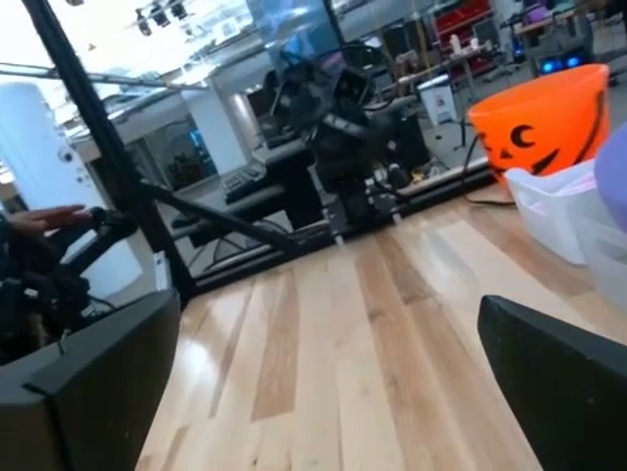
**Question:** What's the camera depth reading for the spot at pixel [118, 96]? I need it in cm. Number only.
**Answer:** 496.2

**Question:** How much more depth does the spot at pixel [363, 223] have than the spot at pixel [493, 449]? I need it in cm. Number only.
**Answer:** 47.5

**Question:** Which is farther from the spot the photo was taken from, the spot at pixel [433, 117] or the spot at pixel [352, 317]?
**Answer:** spot at pixel [433, 117]

**Question:** What is the depth value of the spot at pixel [559, 298]? I need it in cm. Number only.
**Answer:** 40.2

**Question:** What distance separates the spot at pixel [276, 356] from the camera? I need it in cm. Number only.
**Answer:** 49.4

**Question:** Can you measure the spot at pixel [559, 298] to the spot at pixel [276, 356]? I need it in cm. Number only.
**Answer:** 29.7

